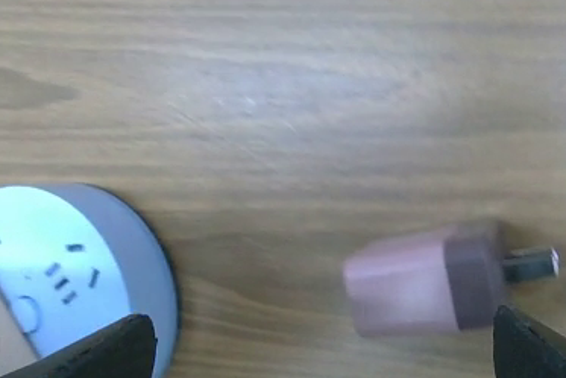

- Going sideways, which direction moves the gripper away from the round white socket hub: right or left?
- Right
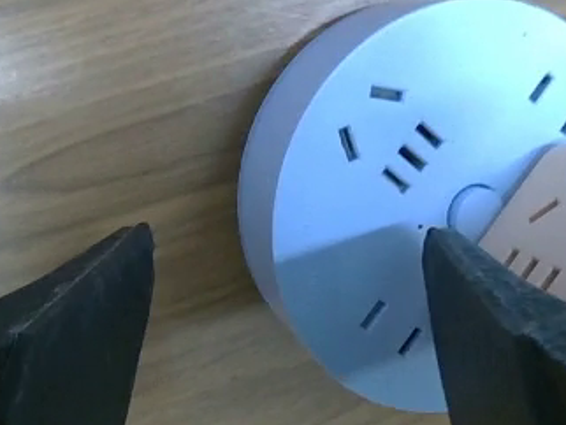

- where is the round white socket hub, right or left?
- Right
